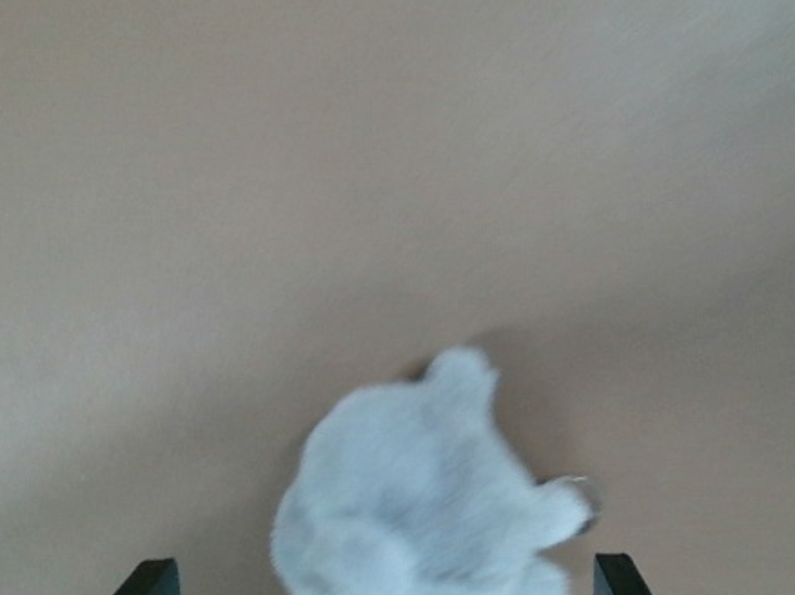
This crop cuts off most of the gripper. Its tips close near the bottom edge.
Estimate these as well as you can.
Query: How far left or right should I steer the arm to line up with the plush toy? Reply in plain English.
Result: Approximately 0.4 cm right.
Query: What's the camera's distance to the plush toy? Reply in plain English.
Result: 25.3 cm from the camera.
